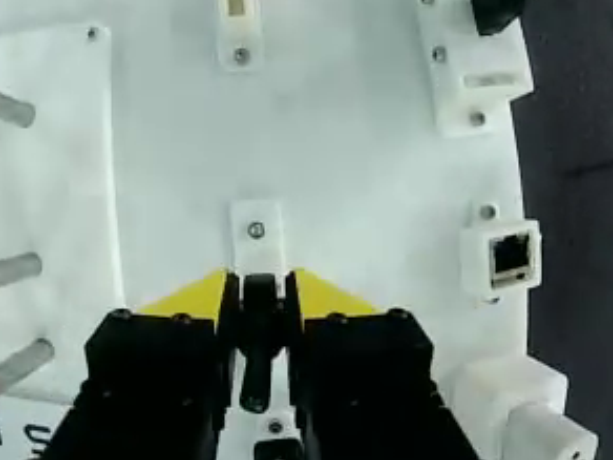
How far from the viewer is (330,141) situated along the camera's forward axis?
0.459 ft

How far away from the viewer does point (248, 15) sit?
0.398 feet

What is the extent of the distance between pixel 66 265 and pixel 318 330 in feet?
0.286

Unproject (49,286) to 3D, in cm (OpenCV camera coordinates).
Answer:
(-8.3, 2.3, 12.9)

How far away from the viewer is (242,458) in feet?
0.480

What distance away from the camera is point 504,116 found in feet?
0.473

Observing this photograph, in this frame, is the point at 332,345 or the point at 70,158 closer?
the point at 332,345

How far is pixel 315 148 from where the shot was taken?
5.49 inches

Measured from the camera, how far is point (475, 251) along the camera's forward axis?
13.5 cm

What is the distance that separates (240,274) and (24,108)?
87 mm

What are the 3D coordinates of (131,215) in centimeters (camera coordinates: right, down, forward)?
(-5.6, -0.3, 13.5)

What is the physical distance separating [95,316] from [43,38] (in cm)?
9.5

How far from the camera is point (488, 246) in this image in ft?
0.424

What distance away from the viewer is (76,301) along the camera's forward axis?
131 millimetres

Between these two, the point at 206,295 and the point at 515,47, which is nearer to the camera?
the point at 206,295

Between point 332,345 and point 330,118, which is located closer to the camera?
point 332,345

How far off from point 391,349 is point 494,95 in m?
0.089
